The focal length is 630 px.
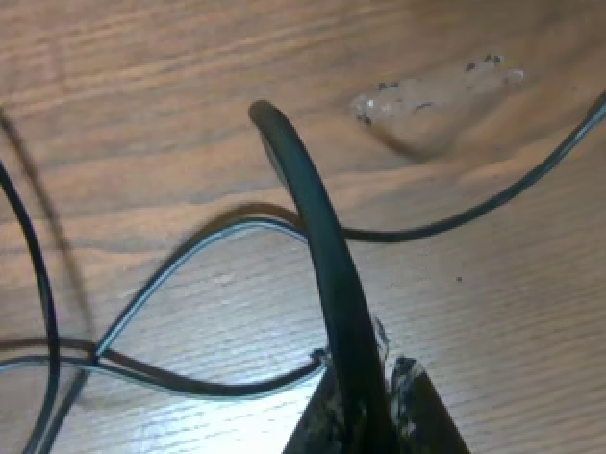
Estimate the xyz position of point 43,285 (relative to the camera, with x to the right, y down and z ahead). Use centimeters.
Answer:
(-12.0, 2.7, 30.6)

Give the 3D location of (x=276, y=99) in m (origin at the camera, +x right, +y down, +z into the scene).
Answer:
(-0.012, -0.059, 0.289)

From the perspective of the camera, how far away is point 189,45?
0.290m

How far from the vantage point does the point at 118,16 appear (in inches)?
11.47

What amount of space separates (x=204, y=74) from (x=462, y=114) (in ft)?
0.396

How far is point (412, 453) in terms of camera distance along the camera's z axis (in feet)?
0.221

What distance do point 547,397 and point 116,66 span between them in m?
0.255

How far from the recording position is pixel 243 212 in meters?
0.295

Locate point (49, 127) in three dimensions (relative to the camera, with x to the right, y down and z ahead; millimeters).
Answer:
(-116, -46, 299)

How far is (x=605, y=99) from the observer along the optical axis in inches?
10.87

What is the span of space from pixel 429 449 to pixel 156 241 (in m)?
0.247

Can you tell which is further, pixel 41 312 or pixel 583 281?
pixel 41 312

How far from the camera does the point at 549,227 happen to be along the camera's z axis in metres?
0.284

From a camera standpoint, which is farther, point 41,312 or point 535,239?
point 41,312

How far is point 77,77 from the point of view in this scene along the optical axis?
0.296 meters

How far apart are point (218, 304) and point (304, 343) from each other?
0.044m

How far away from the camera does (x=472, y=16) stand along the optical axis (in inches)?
10.94

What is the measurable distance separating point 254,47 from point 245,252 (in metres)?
0.095

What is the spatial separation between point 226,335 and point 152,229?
6.0 centimetres

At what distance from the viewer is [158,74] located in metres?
0.292
